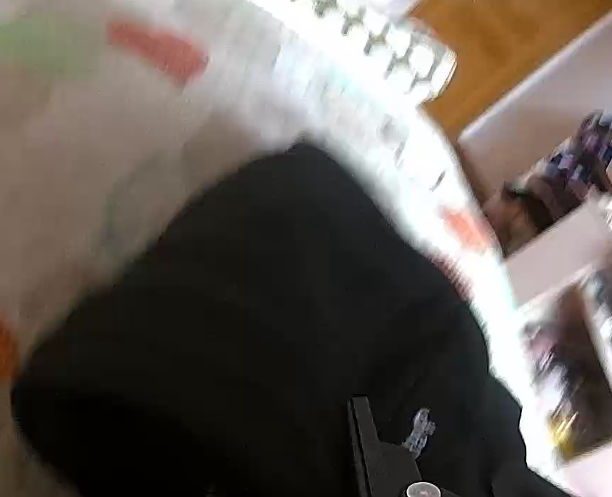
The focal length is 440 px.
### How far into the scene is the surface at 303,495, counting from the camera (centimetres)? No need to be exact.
9 centimetres

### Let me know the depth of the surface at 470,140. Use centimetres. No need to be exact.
305 centimetres

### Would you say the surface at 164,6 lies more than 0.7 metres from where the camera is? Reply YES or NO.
NO

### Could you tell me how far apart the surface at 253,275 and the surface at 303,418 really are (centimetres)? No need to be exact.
5 centimetres

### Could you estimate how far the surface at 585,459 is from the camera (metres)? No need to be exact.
1.12 metres

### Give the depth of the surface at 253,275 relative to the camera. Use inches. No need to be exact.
6 inches

